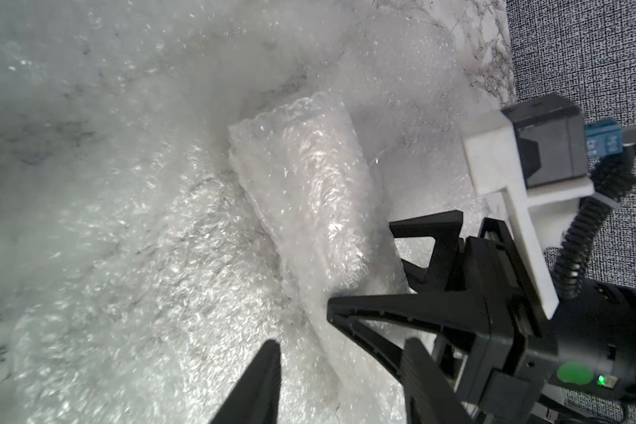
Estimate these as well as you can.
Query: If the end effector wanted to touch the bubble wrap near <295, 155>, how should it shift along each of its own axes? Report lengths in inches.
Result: Left by 0.9 in, up by 1.0 in and forward by 3.4 in.
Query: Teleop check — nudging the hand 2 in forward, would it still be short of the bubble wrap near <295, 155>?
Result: Yes.
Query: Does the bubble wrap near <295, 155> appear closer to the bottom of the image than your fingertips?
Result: No.
